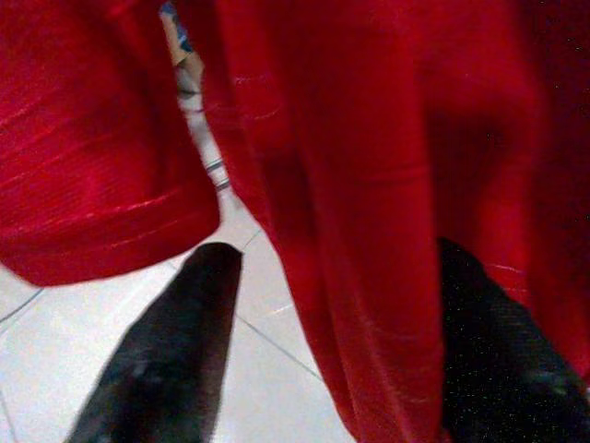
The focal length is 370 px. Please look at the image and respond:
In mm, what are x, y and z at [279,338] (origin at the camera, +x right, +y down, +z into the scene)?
(-27, 266, 810)

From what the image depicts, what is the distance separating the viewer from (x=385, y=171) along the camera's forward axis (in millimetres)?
56

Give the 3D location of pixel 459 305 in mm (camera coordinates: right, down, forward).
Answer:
(32, 17, 69)

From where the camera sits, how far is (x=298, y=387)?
2.393ft

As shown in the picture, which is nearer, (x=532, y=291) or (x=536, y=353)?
(x=536, y=353)

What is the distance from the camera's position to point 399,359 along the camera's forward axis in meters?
0.064

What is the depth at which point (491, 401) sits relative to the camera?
5.8cm

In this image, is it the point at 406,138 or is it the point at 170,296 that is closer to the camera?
the point at 406,138

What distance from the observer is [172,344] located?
0.061 m

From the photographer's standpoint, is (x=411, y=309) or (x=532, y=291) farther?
(x=532, y=291)

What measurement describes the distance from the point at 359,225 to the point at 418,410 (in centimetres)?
3.5

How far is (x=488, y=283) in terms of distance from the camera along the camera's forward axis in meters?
0.071

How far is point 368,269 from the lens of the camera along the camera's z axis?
6.1 centimetres

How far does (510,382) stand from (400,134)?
42 millimetres

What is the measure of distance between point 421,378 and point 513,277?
0.200 feet

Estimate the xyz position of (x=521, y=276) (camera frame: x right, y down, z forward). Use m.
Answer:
(0.067, 0.017, 0.106)

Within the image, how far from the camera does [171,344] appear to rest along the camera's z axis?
0.061 meters

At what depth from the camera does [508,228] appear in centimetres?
10.0
